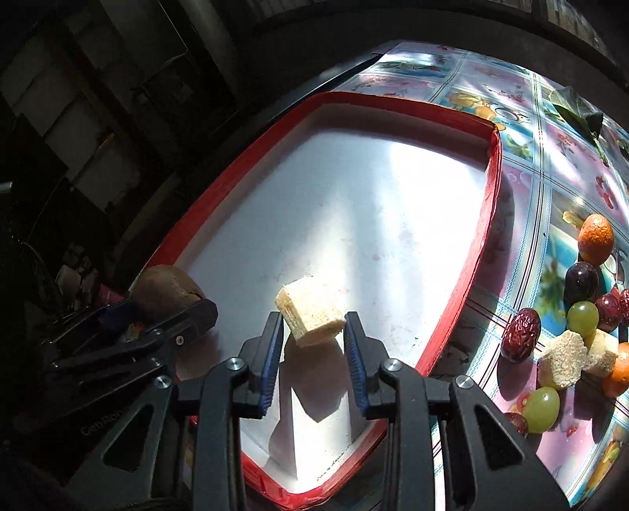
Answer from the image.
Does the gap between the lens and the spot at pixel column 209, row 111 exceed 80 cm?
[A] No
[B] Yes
B
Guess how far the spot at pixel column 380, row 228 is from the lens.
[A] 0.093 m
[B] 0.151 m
B
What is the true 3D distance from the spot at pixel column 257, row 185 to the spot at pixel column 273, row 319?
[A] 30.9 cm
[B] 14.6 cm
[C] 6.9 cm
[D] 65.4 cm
B
